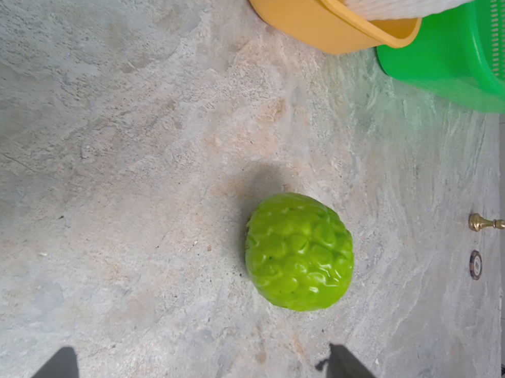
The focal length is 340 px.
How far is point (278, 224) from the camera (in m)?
0.21
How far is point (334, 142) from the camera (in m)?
0.31
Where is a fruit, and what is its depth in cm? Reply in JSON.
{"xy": [299, 241], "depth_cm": 20.6}
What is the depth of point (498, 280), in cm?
54.8
